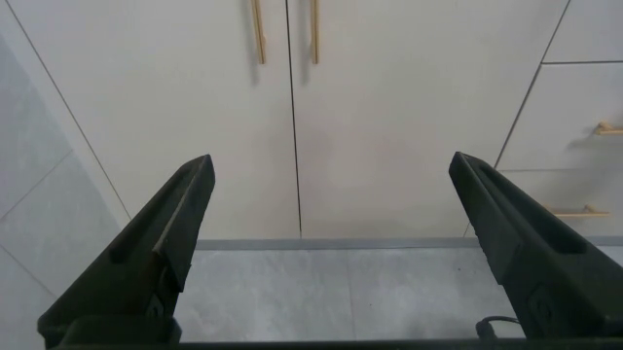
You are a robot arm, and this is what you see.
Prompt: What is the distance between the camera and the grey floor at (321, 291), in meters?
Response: approximately 0.80 meters

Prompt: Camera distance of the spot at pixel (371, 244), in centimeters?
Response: approximately 87 centimeters

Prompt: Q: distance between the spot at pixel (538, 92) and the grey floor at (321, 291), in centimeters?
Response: approximately 62 centimeters

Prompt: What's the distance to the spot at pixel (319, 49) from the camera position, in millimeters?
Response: approximately 489 millimeters

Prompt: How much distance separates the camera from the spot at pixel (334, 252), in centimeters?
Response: approximately 89 centimeters

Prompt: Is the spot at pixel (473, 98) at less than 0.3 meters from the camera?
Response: no

